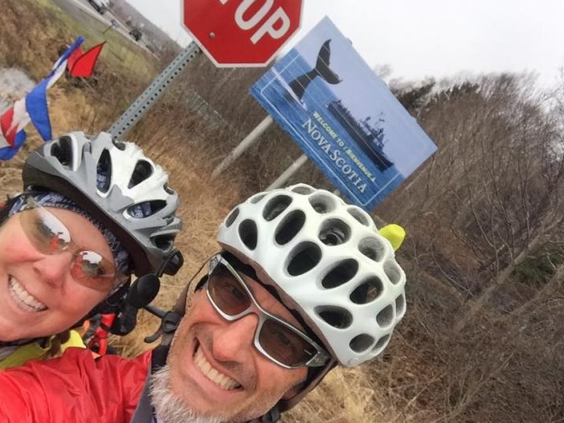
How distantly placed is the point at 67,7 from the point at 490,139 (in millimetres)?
14534

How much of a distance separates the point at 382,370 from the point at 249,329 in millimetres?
5166

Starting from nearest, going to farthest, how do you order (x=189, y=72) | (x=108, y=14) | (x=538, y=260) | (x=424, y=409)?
(x=424, y=409) < (x=538, y=260) < (x=189, y=72) < (x=108, y=14)

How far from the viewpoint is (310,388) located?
1.84m

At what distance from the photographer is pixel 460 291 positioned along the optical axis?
8453mm

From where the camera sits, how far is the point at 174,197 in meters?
2.23

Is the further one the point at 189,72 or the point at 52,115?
the point at 189,72

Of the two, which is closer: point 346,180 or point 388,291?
point 388,291

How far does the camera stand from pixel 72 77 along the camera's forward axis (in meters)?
8.19

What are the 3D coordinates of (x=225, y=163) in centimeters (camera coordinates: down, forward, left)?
(-91, 870, 106)

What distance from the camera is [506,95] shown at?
11510 mm

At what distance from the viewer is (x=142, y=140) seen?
5.95 metres

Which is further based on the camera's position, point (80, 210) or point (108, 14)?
point (108, 14)

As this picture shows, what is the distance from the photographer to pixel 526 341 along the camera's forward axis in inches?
238

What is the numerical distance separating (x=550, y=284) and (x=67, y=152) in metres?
7.32

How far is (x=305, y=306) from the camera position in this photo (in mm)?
1639

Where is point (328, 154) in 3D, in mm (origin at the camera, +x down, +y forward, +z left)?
(-925, 7533, -760)

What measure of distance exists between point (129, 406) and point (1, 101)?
632 centimetres

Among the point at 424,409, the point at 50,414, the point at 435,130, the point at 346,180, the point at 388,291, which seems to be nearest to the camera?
the point at 50,414

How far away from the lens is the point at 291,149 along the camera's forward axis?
1282 centimetres

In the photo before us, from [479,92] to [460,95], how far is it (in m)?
2.76

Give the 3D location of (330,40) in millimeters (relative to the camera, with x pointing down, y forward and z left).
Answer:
(-2783, 7472, -795)

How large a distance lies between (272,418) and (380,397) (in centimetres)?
439
